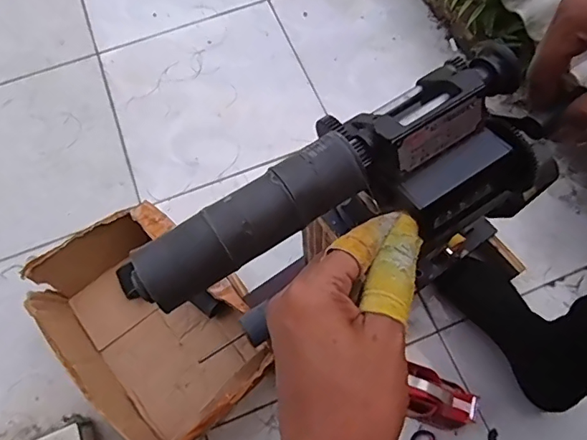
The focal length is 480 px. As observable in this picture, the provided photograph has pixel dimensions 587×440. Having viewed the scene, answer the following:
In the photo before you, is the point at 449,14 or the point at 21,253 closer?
the point at 21,253

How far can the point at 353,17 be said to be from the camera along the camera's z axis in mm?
1053

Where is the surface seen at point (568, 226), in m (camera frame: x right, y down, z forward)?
(0.499, 0.011, 0.886)

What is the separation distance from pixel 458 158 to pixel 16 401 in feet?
2.608

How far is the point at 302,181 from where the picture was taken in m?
0.288

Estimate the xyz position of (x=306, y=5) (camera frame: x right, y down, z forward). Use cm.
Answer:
(2.9, -47.9, 105.3)

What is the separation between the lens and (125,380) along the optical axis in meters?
0.778

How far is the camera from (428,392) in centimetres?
67.7

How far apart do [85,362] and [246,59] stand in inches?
25.44

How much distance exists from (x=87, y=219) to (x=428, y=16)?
823 millimetres

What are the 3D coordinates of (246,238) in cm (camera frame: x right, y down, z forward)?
(-2.8, 1.0, 28.4)

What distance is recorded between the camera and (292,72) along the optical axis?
0.993 meters

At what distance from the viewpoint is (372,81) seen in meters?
0.992

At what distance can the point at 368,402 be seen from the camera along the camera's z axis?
0.806ft

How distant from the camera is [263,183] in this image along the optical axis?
0.952 ft

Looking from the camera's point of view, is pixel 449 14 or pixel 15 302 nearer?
pixel 15 302

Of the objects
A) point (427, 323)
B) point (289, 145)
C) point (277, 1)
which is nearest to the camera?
point (427, 323)

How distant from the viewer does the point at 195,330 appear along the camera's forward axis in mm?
811

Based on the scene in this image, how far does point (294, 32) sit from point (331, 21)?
3.54 inches

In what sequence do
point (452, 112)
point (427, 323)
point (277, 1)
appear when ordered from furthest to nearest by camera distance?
point (277, 1), point (427, 323), point (452, 112)

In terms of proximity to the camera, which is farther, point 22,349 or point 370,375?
point 22,349

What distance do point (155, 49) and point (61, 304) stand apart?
557 mm

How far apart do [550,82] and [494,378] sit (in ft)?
1.894
